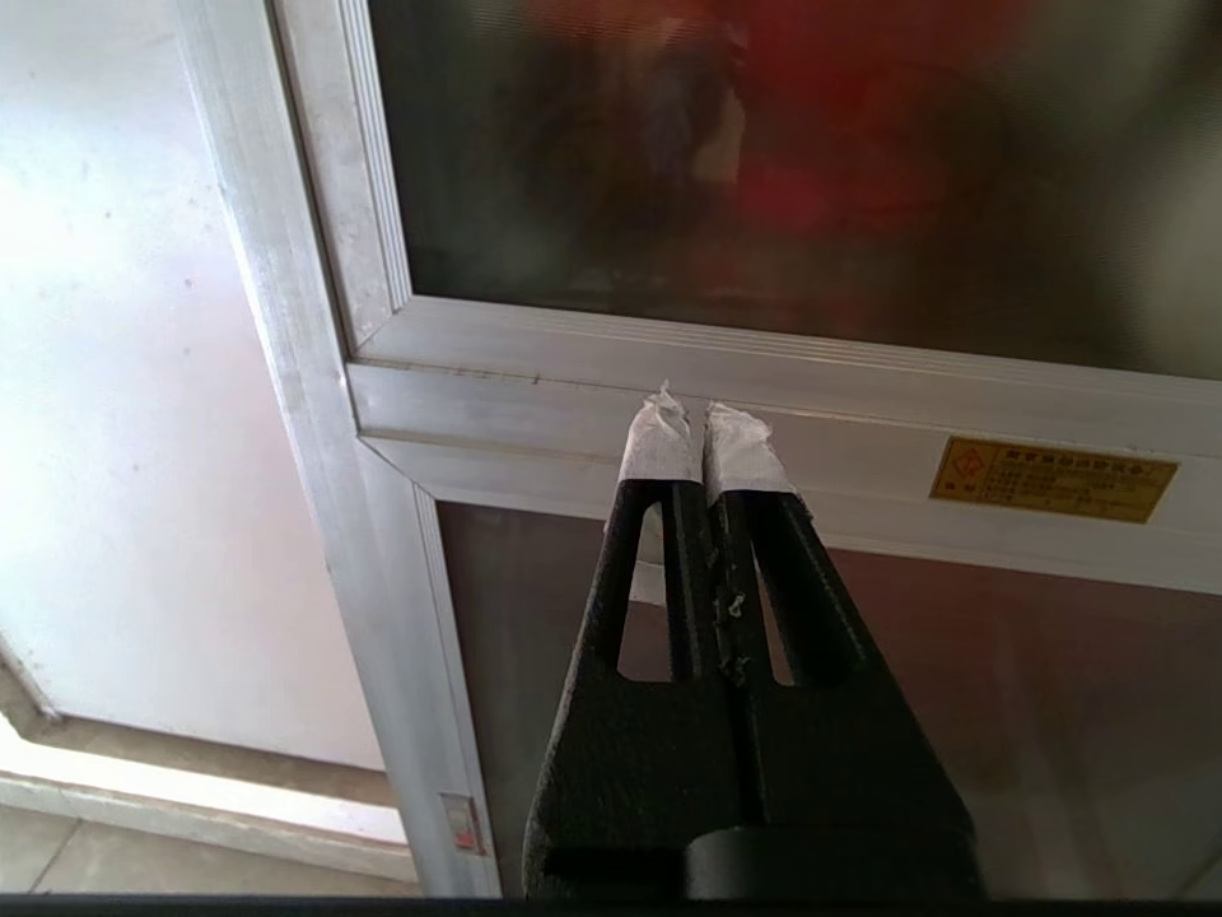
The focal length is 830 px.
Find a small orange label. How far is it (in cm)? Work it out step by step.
Location: (1053, 479)
Endpoints: (939, 466), (1164, 494)
Size in the image = sqrt((1164 - 939)^2 + (494 - 466)^2) = 227 px
True size: about 9.2 cm
Depth = focal length * true size / size in the image = 830 * 9.2 / 227 = 33.6 cm
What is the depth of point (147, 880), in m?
1.116
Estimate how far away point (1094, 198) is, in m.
0.292
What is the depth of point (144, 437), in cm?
72.8
